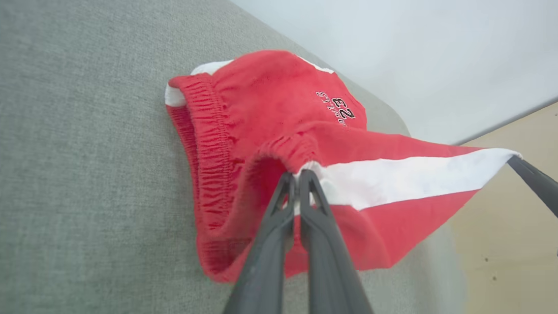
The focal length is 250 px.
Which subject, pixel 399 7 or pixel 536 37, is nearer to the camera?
pixel 399 7

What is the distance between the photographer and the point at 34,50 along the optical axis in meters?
0.15

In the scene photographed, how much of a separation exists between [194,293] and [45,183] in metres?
0.10

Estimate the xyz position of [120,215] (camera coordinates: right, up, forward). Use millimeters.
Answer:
(-88, -33, 138)

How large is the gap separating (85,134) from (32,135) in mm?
23

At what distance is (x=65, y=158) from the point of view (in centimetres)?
13.3

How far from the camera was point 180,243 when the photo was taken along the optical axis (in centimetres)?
15.2

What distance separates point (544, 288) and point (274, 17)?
126.5 cm

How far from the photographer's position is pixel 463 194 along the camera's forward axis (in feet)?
0.76

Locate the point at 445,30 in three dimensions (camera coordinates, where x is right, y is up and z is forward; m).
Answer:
(0.438, 0.334, 0.624)

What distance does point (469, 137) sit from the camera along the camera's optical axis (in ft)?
3.91

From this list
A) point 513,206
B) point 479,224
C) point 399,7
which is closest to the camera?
point 399,7

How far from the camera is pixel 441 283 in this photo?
388 millimetres

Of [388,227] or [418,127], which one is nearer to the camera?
[388,227]

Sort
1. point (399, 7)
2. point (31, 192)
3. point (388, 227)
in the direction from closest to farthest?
1. point (31, 192)
2. point (388, 227)
3. point (399, 7)

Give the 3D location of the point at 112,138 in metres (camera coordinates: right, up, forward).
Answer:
(-0.099, 0.011, 0.152)

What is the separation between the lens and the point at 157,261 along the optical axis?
14.1cm

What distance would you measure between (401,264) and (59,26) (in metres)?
0.41

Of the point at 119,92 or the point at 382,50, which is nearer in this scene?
the point at 119,92

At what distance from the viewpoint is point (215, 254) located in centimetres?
14.9

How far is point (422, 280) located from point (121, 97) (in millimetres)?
428

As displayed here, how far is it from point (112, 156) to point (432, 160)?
26.9 cm

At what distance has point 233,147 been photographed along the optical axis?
17.8 cm
